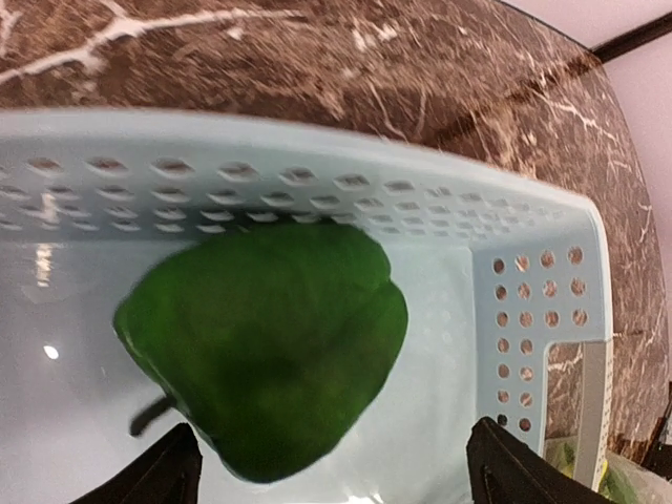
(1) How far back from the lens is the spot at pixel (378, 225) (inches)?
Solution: Looking through the camera, the spot at pixel (378, 225) is about 5.4 in away.
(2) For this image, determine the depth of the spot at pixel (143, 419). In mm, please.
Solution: The estimated depth of the spot at pixel (143, 419) from the camera is 116 mm.
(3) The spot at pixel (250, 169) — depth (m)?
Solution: Seen from the camera, the spot at pixel (250, 169) lies at a depth of 0.079 m.
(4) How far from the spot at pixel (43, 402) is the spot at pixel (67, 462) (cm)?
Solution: Between the spot at pixel (67, 462) and the spot at pixel (43, 402), the distance is 2.6 cm.
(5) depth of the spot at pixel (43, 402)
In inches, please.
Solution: Measured from the camera, the spot at pixel (43, 402) is 3.9 in away.
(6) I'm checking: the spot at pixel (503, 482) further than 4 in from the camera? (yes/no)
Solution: no
